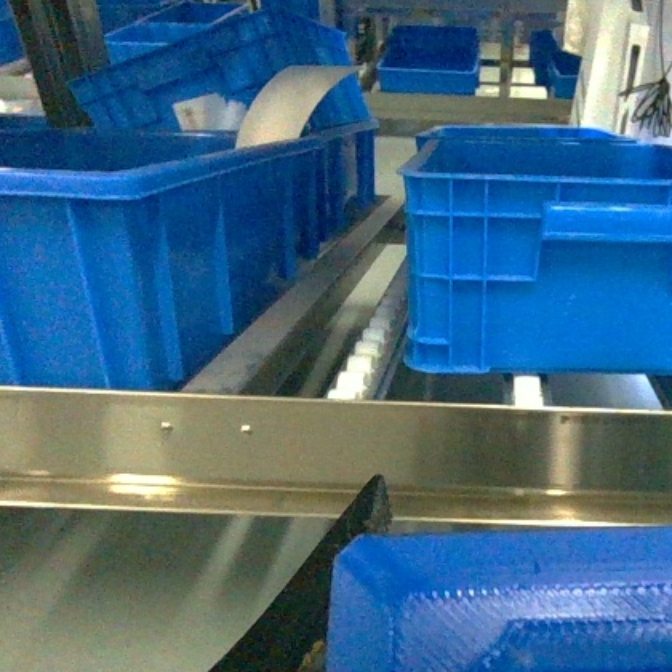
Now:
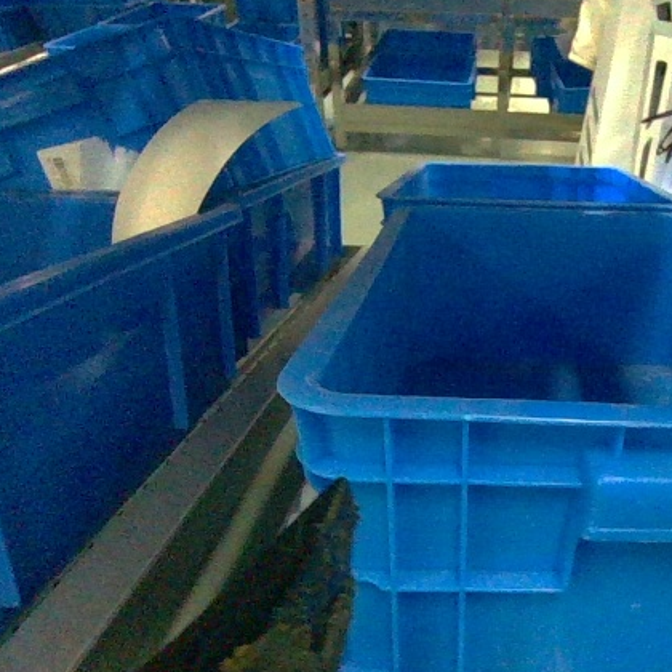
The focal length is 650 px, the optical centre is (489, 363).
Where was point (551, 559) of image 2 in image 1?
[528, 264]
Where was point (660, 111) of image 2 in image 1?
[634, 86]
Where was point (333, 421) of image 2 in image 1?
[424, 182]
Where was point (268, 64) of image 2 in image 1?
[325, 45]
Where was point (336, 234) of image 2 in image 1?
[371, 185]
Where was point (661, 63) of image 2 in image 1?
[636, 46]
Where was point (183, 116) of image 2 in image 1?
[282, 74]
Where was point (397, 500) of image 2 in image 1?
[454, 227]
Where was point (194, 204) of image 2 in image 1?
[295, 130]
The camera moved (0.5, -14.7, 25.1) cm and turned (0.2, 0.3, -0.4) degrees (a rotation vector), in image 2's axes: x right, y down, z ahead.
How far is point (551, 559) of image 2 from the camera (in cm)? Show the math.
Match in image 1: (528, 264)
Lens distortion: small
Corrected for the turn = (528, 264) rotated by (-0.2, -0.3, 0.4) degrees = (525, 267)
Shift in y = 267 - 559 = -292 px
Pixels from centre = 267 - 363 = -96 px
Depth = (focal length * move down - pixels from centre * move ahead) / shift = (650 * (-14.7) - (-96) * 25.1) / (-292) = (-9555 - (-2409.6)) / (-292) = -7145.4 / (-292) = 24.5 cm
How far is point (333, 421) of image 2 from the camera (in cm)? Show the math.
Match in image 1: (424, 182)
Lens distortion: small
Corrected for the turn = (424, 182) rotated by (-0.2, -0.3, 0.4) degrees = (422, 184)
Shift in y = 184 - 421 = -237 px
Pixels from centre = 184 - 363 = -179 px
Depth = (focal length * move down - pixels from centre * move ahead) / shift = (650 * (-14.7) - (-179) * 25.1) / (-237) = (-9555 - (-4492.9)) / (-237) = -5062.1 / (-237) = 21.4 cm
